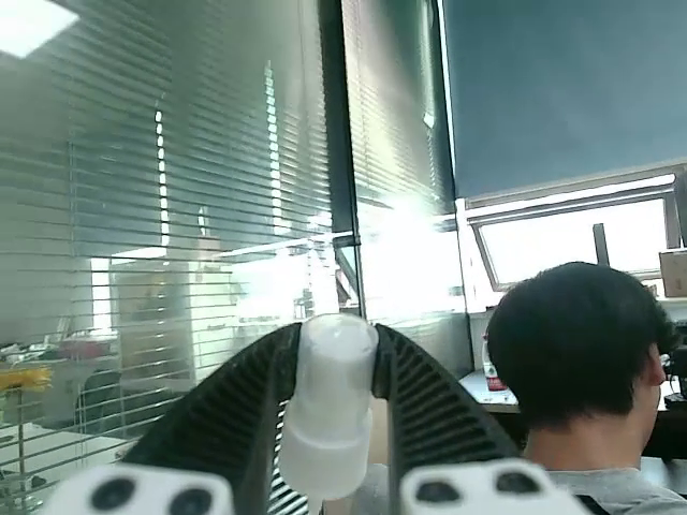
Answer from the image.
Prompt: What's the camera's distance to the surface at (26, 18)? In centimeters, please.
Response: 76.3

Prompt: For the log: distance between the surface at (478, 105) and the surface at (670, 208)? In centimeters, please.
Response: 92.6

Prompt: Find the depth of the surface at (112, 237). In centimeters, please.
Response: 86.2

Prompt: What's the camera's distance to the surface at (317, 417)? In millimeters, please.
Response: 134

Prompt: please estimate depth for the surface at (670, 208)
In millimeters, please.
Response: 2003

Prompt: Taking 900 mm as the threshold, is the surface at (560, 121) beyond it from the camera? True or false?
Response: True.

